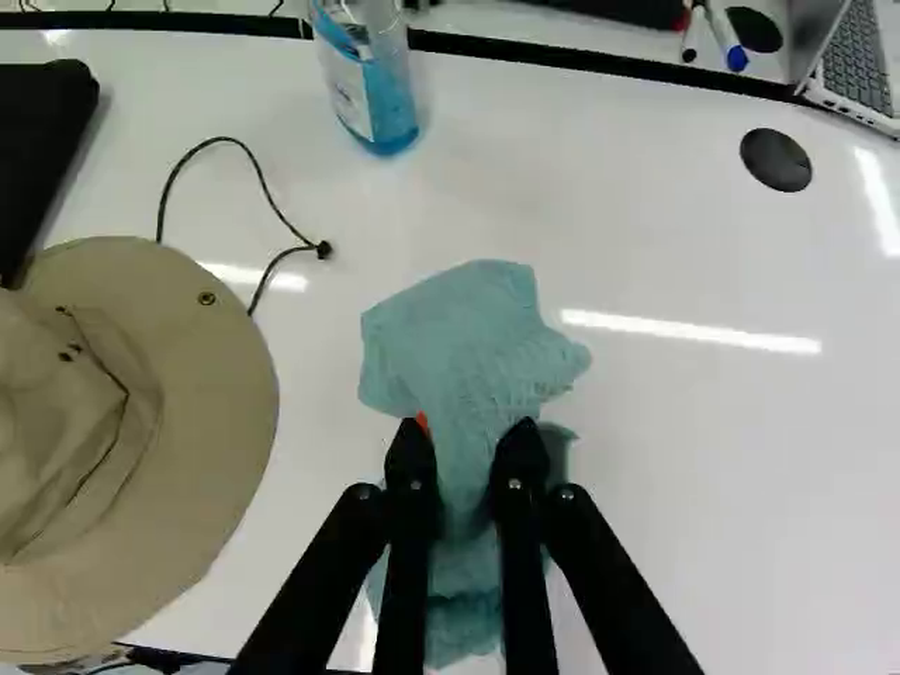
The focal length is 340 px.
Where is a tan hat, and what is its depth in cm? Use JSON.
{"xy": [138, 390], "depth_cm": 24.3}
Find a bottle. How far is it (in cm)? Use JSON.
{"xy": [360, 34], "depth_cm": 24.5}
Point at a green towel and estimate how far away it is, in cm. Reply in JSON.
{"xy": [460, 348], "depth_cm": 13.6}
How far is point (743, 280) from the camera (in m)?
0.332
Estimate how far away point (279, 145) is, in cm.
34.2
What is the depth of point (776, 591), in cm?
26.1
